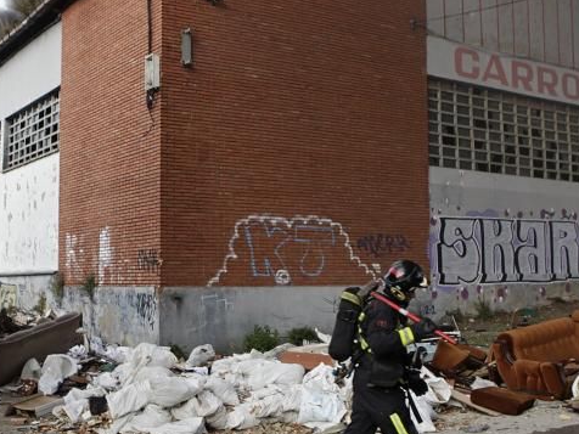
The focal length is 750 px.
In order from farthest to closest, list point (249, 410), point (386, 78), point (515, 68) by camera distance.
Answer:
point (515, 68), point (386, 78), point (249, 410)

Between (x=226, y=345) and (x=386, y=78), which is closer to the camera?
(x=226, y=345)

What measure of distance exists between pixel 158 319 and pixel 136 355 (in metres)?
0.99

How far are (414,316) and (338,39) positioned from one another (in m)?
8.64

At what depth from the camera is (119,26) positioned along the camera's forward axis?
1201cm

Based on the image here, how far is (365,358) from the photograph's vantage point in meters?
4.74

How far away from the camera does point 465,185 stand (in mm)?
14482

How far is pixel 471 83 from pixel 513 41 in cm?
174

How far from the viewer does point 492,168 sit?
15.1m

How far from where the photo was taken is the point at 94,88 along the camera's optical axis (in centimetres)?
1273

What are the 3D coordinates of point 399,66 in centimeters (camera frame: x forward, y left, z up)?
(1351, -193, 268)

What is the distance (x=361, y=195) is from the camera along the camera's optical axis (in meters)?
12.7

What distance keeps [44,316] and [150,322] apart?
3.92 meters

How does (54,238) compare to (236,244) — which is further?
(54,238)

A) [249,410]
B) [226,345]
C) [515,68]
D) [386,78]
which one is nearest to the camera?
[249,410]

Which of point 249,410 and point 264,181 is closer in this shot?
point 249,410

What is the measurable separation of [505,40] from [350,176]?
5.34 m

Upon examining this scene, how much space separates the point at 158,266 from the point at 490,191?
24.1 ft

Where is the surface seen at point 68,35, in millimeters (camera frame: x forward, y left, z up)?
(13863, 4155, 3405)

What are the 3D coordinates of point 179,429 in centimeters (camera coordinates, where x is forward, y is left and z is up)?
(686, 102, -197)

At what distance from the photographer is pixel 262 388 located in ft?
26.4

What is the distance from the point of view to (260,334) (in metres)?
11.0

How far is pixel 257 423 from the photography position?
7405 mm
